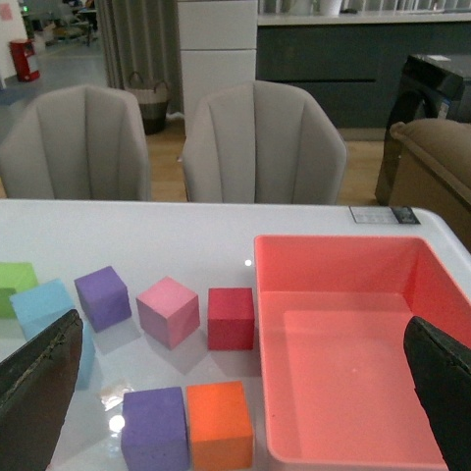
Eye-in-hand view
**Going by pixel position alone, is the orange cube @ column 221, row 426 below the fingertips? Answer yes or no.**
Yes.

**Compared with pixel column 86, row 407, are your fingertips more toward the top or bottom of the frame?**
Top.

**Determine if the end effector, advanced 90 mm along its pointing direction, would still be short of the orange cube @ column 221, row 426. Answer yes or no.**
Yes.

